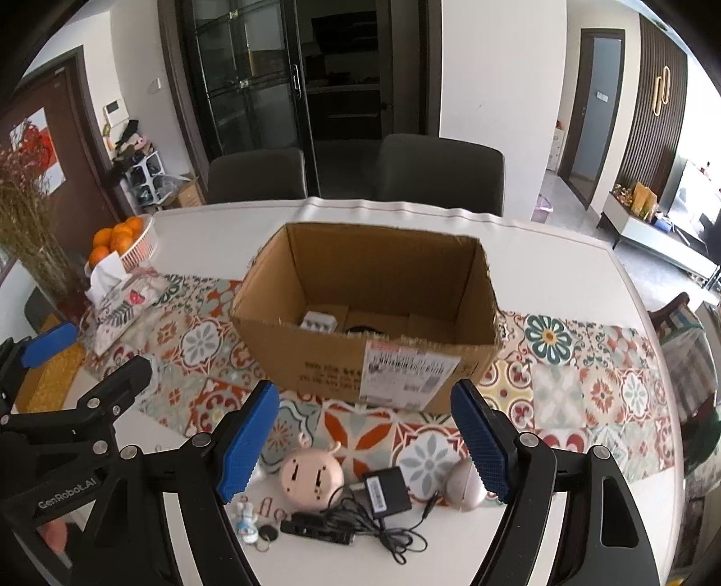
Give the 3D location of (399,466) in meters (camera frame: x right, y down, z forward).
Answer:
(0.037, 0.165, 0.261)

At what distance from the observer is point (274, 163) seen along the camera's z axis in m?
0.67

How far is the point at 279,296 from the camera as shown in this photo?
327 millimetres

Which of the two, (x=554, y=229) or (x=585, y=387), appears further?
(x=554, y=229)

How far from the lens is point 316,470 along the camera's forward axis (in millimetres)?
248

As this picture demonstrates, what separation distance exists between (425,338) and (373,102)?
3.23 meters

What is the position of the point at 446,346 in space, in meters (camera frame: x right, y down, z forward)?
(0.061, 0.027, 0.198)

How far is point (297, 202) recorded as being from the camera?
2.155 ft

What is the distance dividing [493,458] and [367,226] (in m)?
0.27

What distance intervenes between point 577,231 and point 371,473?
2.55m

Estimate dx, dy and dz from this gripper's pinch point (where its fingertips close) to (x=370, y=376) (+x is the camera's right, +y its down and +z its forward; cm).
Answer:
(0.4, 2.4, 12.5)

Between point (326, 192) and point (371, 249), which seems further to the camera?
point (326, 192)

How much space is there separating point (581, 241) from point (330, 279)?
24.38 inches

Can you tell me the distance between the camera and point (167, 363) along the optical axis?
0.38m

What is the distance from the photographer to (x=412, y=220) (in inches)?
22.55

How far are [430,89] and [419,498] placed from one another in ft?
4.71

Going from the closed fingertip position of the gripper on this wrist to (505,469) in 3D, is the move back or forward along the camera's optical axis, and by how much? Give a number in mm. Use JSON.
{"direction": "back", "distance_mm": 66}

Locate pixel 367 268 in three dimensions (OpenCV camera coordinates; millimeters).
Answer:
(3, -53, 346)

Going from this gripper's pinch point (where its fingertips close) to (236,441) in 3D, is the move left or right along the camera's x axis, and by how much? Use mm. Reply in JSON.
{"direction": "left", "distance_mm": 41}

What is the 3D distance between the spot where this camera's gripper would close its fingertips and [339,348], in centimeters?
9.7

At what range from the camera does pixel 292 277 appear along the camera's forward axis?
36.0 cm

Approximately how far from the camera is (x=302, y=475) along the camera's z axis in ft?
0.80

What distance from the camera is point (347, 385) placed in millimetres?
281

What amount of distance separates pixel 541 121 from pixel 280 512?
1.65 m

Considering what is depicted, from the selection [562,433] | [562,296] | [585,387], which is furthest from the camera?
[562,296]

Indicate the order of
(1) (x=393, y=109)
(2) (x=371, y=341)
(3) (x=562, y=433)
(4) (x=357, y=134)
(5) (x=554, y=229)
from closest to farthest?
1. (2) (x=371, y=341)
2. (3) (x=562, y=433)
3. (5) (x=554, y=229)
4. (1) (x=393, y=109)
5. (4) (x=357, y=134)

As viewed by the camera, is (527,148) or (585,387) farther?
(527,148)
